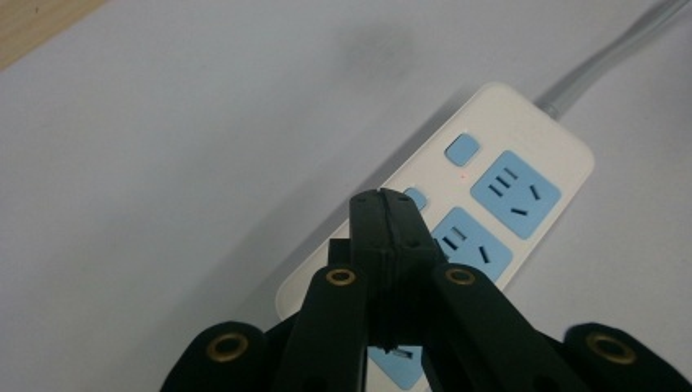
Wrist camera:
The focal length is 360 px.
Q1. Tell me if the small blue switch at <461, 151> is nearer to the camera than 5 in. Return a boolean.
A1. false

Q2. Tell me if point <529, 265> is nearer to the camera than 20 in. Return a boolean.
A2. true

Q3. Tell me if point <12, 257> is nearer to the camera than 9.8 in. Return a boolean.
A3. true

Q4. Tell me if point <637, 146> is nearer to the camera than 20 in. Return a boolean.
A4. true

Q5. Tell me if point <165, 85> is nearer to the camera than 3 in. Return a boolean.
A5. false

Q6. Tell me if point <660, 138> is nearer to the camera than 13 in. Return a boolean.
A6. true

